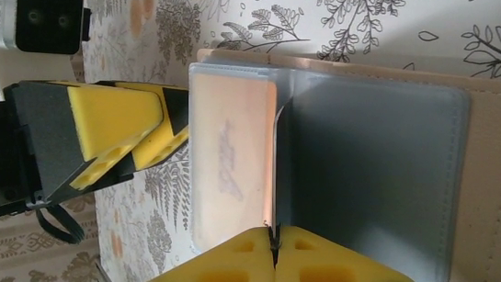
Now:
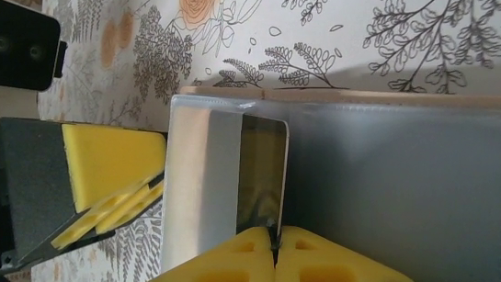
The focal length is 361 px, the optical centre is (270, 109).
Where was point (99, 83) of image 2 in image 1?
[132, 51]
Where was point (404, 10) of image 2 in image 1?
out of view
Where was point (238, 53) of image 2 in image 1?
[233, 17]
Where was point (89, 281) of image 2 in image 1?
[141, 219]
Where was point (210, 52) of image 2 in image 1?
[213, 18]
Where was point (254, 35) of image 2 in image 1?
[243, 0]
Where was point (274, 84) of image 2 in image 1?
[260, 41]
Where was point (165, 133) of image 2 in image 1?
[182, 88]
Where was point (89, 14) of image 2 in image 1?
out of view
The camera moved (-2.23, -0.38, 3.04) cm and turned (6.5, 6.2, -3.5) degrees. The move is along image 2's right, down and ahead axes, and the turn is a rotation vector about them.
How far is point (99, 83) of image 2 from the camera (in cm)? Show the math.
Same point in image 1: (132, 51)
Lens distortion: small
Corrected for the turn = (132, 51) rotated by (-6.5, -6.2, 3.5) degrees = (90, 81)
Disparity in x = 90 - 99 = -9 px, too small to triangulate
Depth by eye: about 30.4 cm
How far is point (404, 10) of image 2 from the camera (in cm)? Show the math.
Same point in image 1: out of view, so can't triangulate
Depth by eye: about 9.5 cm
